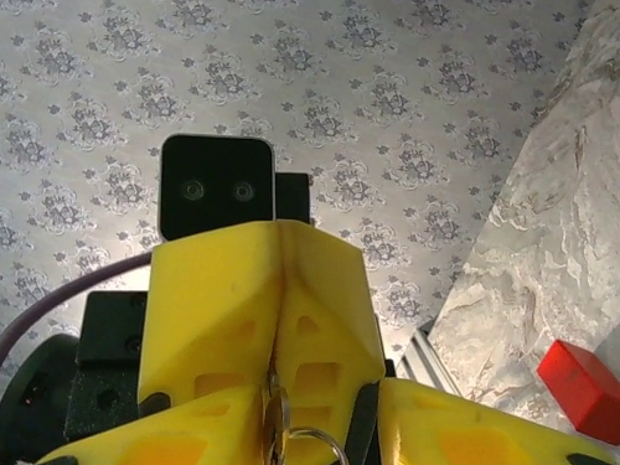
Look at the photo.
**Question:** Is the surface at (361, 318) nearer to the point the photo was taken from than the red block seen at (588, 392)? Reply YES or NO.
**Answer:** YES.

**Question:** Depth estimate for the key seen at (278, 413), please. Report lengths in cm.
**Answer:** 9.3 centimeters or so.

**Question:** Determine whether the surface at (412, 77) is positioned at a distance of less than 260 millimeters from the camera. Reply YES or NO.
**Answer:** NO.

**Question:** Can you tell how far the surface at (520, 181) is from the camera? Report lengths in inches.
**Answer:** The camera is 20.8 inches from the surface at (520, 181).

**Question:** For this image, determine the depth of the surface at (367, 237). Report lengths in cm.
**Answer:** Around 62.3 centimeters.

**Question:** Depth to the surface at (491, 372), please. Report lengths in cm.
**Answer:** 44.1 centimeters.

